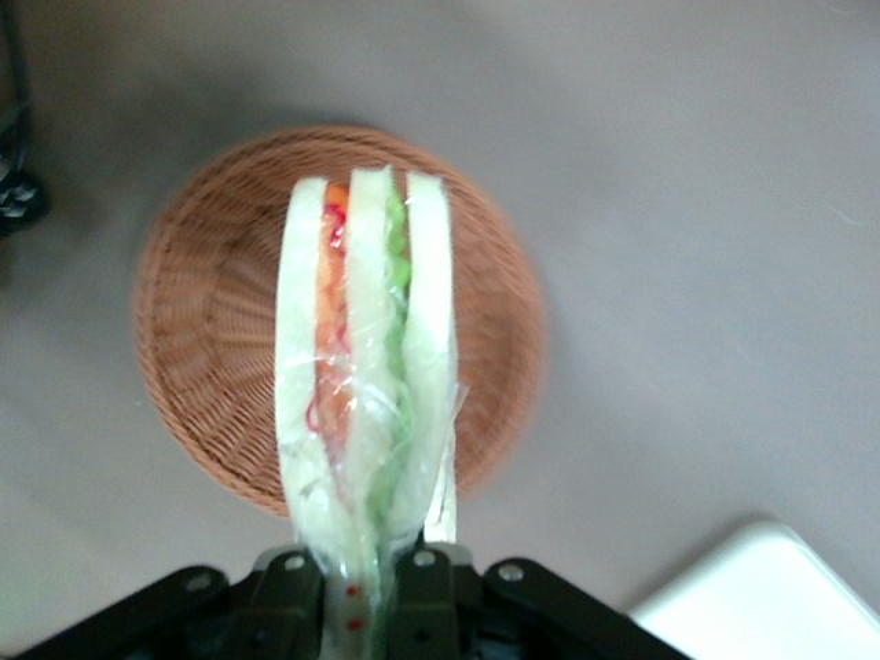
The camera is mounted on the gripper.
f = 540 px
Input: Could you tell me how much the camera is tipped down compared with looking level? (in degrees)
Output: 75
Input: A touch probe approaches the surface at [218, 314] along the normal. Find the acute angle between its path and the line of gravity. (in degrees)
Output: 10
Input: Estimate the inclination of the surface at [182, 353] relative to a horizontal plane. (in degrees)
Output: 56
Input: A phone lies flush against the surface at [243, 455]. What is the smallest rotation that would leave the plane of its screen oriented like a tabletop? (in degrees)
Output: 55
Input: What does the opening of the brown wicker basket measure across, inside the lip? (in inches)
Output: 10.5
